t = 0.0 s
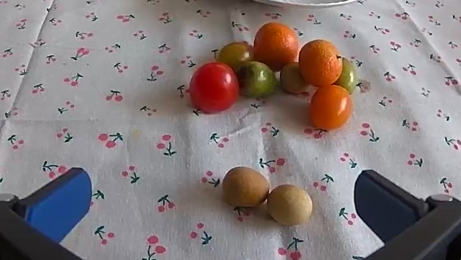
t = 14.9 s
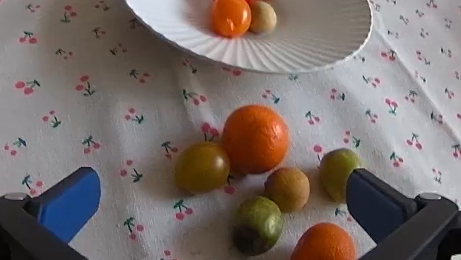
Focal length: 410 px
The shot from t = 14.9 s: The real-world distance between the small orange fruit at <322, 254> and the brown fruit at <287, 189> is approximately 5 centimetres.
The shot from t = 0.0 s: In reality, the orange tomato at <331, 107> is 3 centimetres wide.
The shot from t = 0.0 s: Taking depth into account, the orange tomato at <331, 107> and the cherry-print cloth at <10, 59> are 29 centimetres apart.
